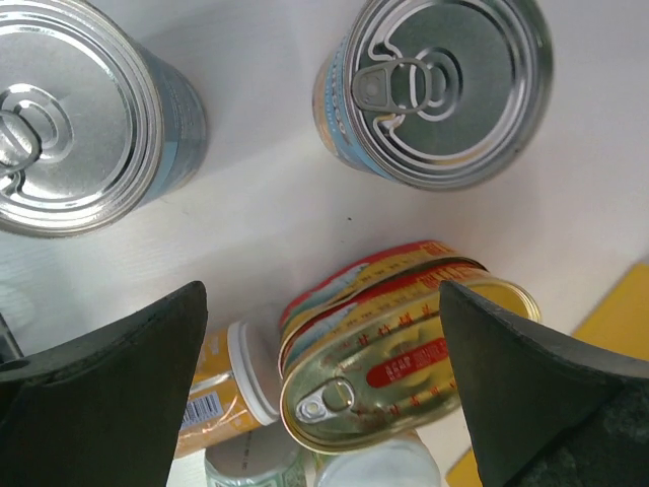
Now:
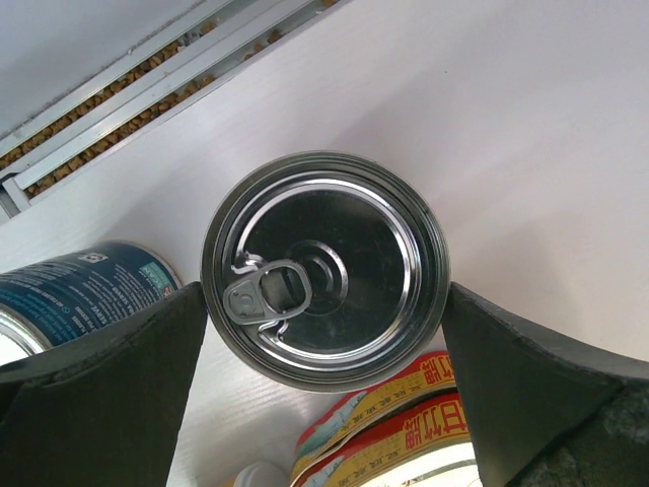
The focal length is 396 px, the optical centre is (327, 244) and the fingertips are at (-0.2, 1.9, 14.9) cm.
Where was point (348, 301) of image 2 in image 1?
[457, 112]
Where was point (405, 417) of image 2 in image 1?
[417, 275]
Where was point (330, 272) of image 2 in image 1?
[449, 82]
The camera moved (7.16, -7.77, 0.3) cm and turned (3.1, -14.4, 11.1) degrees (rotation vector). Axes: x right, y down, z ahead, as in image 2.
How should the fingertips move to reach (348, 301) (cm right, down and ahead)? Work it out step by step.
In image 1: (457, 112)
Lens distortion: small
Without the rotation = (457, 112) rotated by (-3.1, 14.4, -11.1) degrees = (545, 87)
Shift in y = 87 - 301 = -214 px
Pixels from centre = 87 - 244 = -157 px
Depth = (focal length * move down - pixels from centre * move ahead) / shift = (396 * (-7.77) - (-157) * 0.3) / (-214) = (-3076.92 - (-47.1)) / (-214) = -3029.82 / (-214) = 14.2 cm
Right of the camera = (x - centre x) * depth / focal length = (348 - 327) * 14.2 / 396 = 0.8 cm
Down from the camera = (y - centre y) * depth / focal length = (301 - 244) * 14.2 / 396 = 2.0 cm
Offset = (right, down, depth) - fingertips = (0.8, 2.0, 14.2) - (-0.2, 1.9, 14.9) = (1.0, 0.1, -0.7) cm
If I closed now, would that point be between the fingertips? yes
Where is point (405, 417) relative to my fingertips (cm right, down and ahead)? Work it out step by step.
In image 1: (417, 275)
Lens distortion: small
Without the rotation = (417, 275) rotated by (-3.1, 14.4, -11.1) degrees = (538, 271)
Shift in y = 271 - 417 = -146 px
Pixels from centre = 271 - 244 = 27 px
Depth = (focal length * move down - pixels from centre * move ahead) / shift = (396 * (-7.77) - 27 * 0.3) / (-146) = (-3076.92 - 8.1) / (-146) = -3085.02 / (-146) = 21.1 cm
Right of the camera = (x - centre x) * depth / focal length = (405 - 327) * 21.1 / 396 = 4.2 cm
Down from the camera = (y - centre y) * depth / focal length = (417 - 244) * 21.1 / 396 = 9.2 cm
Offset = (right, down, depth) - fingertips = (4.2, 9.2, 21.1) - (-0.2, 1.9, 14.9) = (4.4, 7.3, 6.2) cm
If I closed now, would that point be between the fingertips? no
